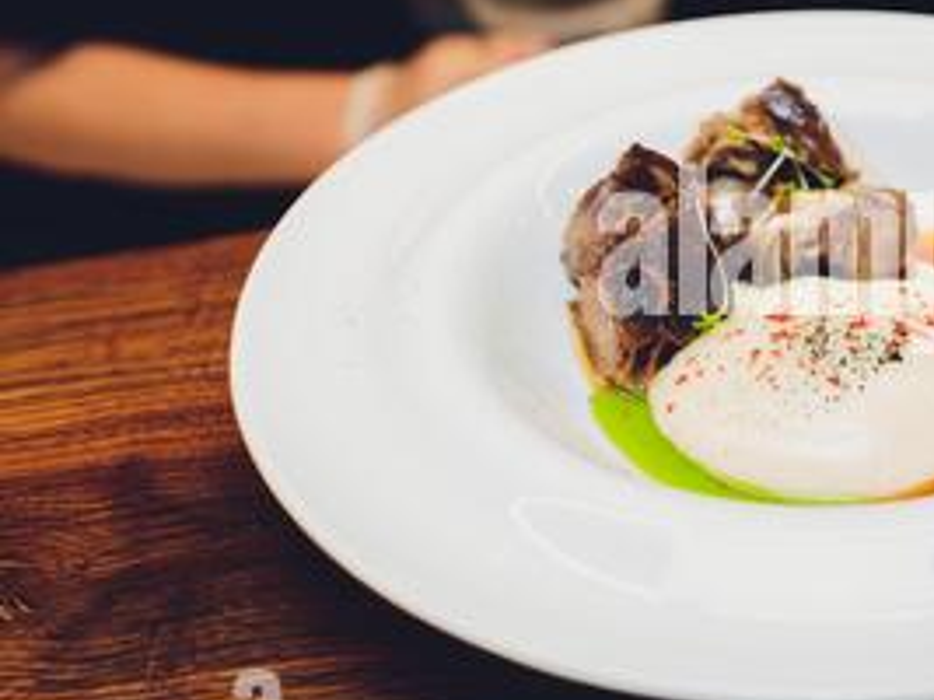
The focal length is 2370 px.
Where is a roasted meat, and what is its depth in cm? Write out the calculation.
Location: (718, 229)
Opposite edges: (571, 302), (851, 169)
Size in pixels = sqrt((851 - 571)^2 + (302 - 169)^2) = 310 px
Real size: about 7.7 cm
Distance = focal length * real size / size in pixels = 2370 * 7.7 / 310 = 58.9 cm
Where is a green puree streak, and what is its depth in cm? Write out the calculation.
Location: (662, 453)
Opposite edges: (592, 407), (837, 502)
Size in pixels = sqrt((837 - 592)^2 + (502 - 407)^2) = 263 px
Real size: about 6.4 cm
Distance = focal length * real size / size in pixels = 2370 * 6.4 / 263 = 57.7 cm
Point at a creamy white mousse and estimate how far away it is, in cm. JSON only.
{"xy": [844, 386], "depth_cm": 58.2}
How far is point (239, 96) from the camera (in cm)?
86.5
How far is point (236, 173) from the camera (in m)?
0.876
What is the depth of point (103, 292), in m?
0.598
